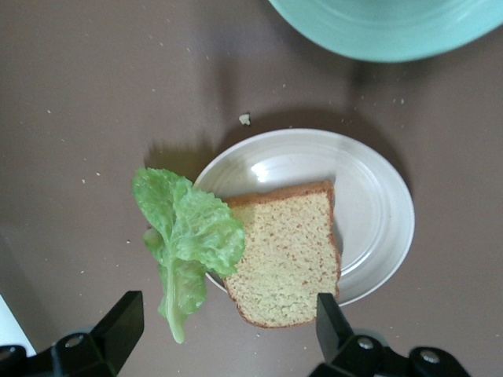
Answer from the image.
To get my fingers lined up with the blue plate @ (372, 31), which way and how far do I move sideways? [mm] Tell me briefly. Looks like 87mm to the right.
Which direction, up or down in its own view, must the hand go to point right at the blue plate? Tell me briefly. Up, in the image.
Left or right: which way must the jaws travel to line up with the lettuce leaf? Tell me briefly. From what I can see, left.
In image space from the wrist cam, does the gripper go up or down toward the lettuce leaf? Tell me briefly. Up, in the camera frame.
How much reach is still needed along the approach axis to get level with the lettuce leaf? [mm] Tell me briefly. About 89mm along the axis.
